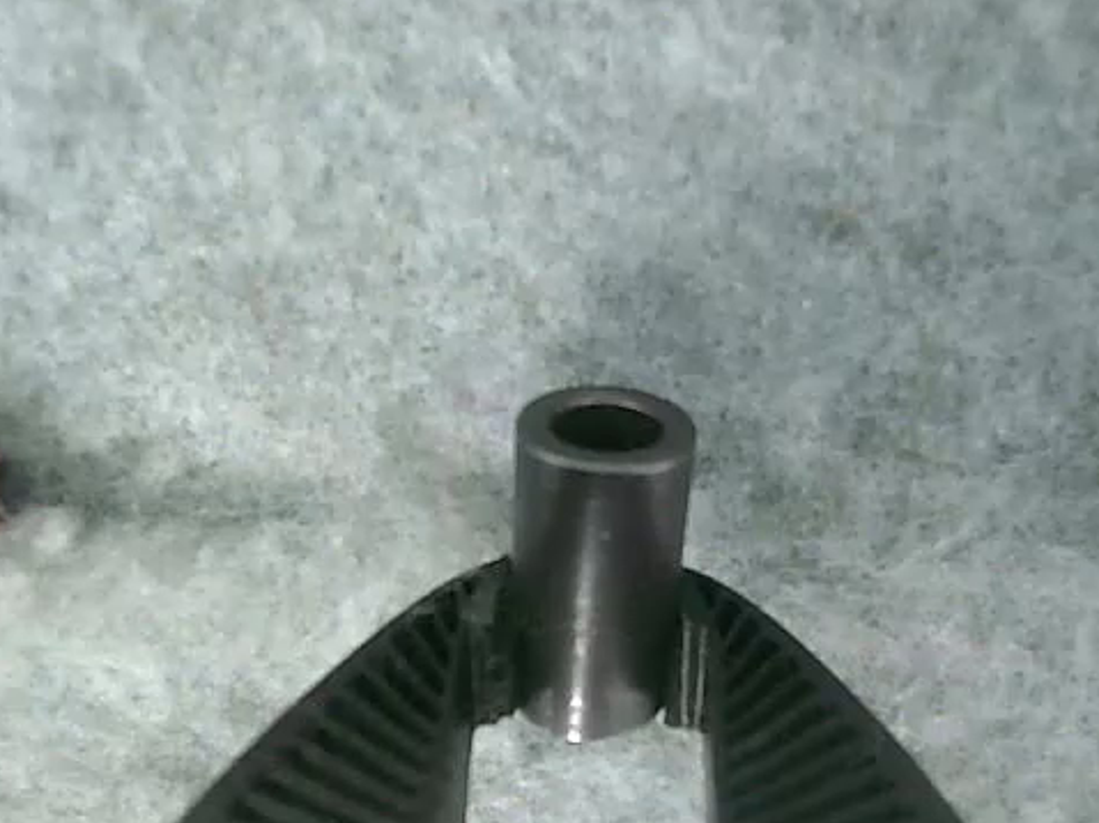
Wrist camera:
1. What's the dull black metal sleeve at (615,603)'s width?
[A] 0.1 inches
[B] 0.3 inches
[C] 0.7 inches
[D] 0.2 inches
[C]
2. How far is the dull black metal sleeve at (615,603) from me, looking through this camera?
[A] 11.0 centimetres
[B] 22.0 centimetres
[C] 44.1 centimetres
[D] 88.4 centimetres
[A]
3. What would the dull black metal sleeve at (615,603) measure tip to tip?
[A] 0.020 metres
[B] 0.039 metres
[B]
